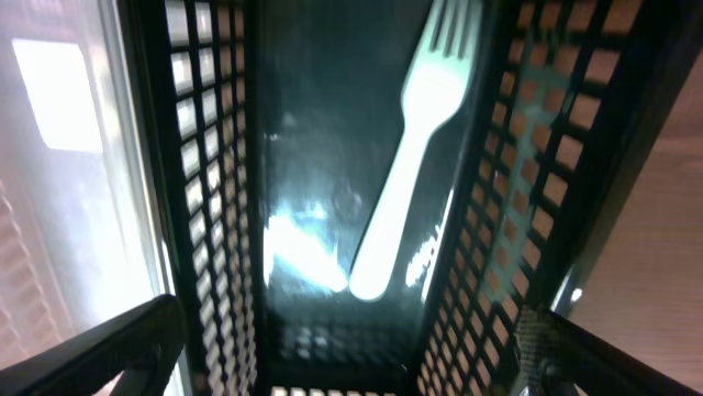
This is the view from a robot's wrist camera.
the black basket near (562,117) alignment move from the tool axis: Right 6.7 centimeters / up 4.8 centimeters.
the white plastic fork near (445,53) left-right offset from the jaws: Right 4.2 centimeters.
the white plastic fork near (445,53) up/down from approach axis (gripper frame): Up 6.4 centimeters.
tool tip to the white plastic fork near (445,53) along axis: 9.5 centimeters.
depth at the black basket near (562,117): 11.0 centimeters.
